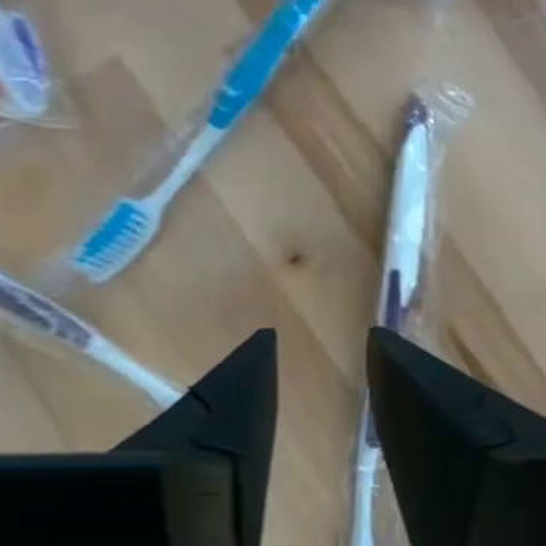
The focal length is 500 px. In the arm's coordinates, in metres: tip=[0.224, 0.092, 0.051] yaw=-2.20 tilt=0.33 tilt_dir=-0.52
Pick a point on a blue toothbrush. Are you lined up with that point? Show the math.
Blue toothbrush: pixel (243, 82)
Going straight down, the gripper lands at: (323, 317)
Offset right in the image ≈ -0.026 m
Offset up in the image ≈ 0.076 m
Image right, in the arm's axes = (cos(yaw), sin(yaw)) = (cos(-2.20), sin(-2.20)) = (-0.589, -0.808)
Image up, in the arm's axes = (-sin(yaw), cos(yaw)) = (0.808, -0.589)
Move = offset right · image right + offset up · image up = -0.026 · (-0.589, -0.808) + 0.076 · (0.808, -0.589) = (0.077, -0.024) m
Target = tip + move = (0.224, 0.092) + (0.077, -0.024) = (0.301, 0.068) m
Distance to move = √(0.077² + (-0.024)²) = 0.081 m
Lined up (within 0.02 m)? 0.081 ≥ 0.02, so no
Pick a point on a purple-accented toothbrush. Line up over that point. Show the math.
Purple-accented toothbrush: pixel (404, 228)
Going straight down, the gripper lands at: (323, 317)
Offset right in the image ≈ 0.026 m
Offset up in the image ≈ 0.030 m
Image right, in the arm's axes = (cos(yaw), sin(yaw)) = (cos(-2.20), sin(-2.20)) = (-0.589, -0.808)
Image up, in the arm's axes = (-sin(yaw), cos(yaw)) = (0.808, -0.589)
Move = offset right · image right + offset up · image up = 0.026 · (-0.589, -0.808) + 0.030 · (0.808, -0.589) = (0.009, -0.039) m
Target = tip + move = (0.224, 0.092) + (0.009, -0.039) = (0.233, 0.053) m
Distance to move = √(0.009² + (-0.039)²) = 0.040 m
Already lined up (within 0.02 m)? 0.040 ≥ 0.02, so no
